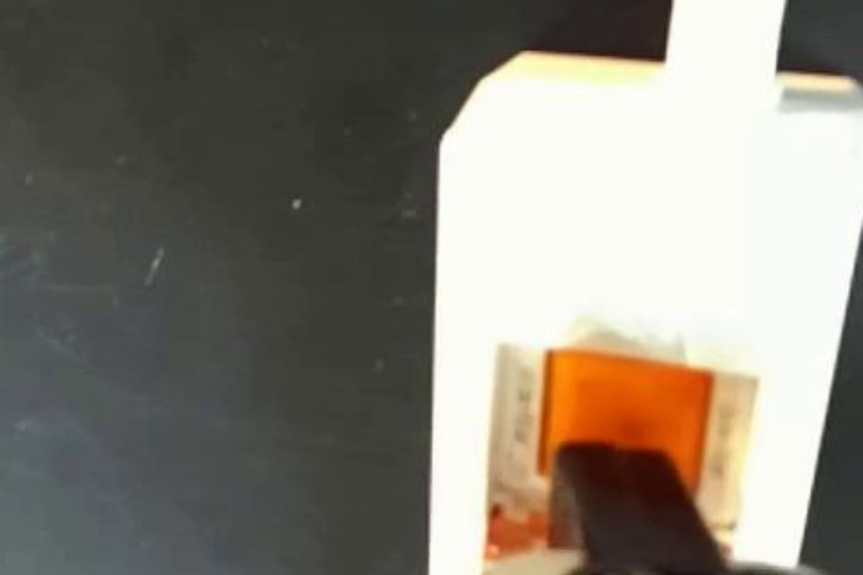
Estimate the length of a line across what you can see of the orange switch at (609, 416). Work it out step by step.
True span ≈ 2.2 cm
Endpoints: (540, 409), (709, 428)
Span in pixels = sqrt((709 - 540)^2 + (428 - 409)^2) = 170 px
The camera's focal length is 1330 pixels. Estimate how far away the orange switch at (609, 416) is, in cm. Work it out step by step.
Depth = focal length * true span / span in pixels = 1330 * 2.2 / 170 = 17.2 cm
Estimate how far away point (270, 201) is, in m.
0.219
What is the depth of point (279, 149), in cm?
21.4
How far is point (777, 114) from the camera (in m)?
0.164
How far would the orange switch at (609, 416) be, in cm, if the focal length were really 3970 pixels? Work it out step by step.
Depth = focal length * true span / span in pixels = 3970 * 2.2 / 170 = 51.4 cm
